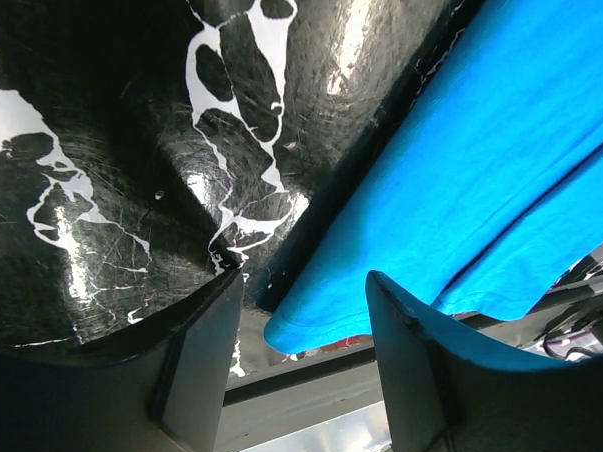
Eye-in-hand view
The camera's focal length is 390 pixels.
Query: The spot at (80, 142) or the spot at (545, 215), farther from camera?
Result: The spot at (545, 215).
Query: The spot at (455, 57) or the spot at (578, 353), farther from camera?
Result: The spot at (578, 353).
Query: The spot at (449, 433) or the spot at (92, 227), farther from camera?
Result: The spot at (92, 227).
